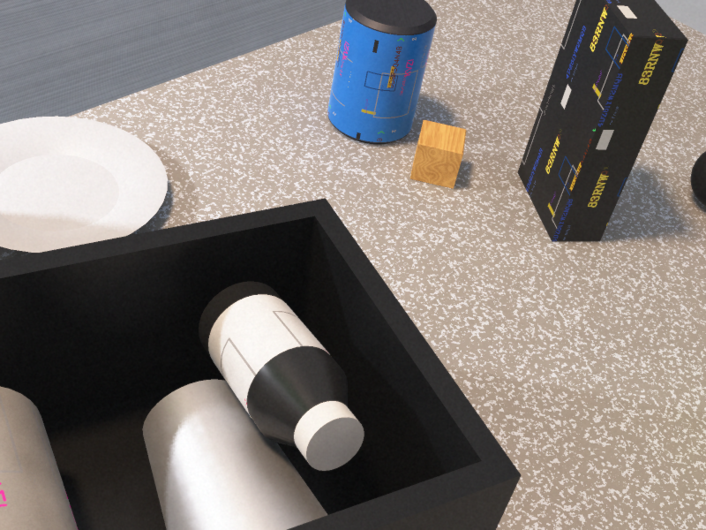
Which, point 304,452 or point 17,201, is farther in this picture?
point 17,201

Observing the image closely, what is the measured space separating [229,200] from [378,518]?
373 mm

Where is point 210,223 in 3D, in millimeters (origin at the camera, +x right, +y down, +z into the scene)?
(-76, -22, 505)

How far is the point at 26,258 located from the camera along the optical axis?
0.46m

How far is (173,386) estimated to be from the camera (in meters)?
0.57

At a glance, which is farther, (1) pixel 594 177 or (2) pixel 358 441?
(1) pixel 594 177

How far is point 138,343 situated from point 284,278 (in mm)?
90

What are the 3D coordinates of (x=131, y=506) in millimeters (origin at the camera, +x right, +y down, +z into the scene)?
(-119, 129, 504)

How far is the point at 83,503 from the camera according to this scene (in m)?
0.50

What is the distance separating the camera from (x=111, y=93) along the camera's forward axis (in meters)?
1.01

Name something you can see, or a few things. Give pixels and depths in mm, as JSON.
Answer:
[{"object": "bottle", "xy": [281, 374], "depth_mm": 445}, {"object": "plate", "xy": [74, 183], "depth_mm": 692}]

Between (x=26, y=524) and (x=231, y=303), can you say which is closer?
(x=26, y=524)

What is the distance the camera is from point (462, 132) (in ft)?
2.51

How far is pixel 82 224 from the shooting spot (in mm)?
660

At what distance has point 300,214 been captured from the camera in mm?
523

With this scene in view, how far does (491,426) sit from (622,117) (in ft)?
0.79

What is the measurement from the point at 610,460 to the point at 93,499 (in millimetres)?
308

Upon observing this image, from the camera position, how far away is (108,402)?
0.55m
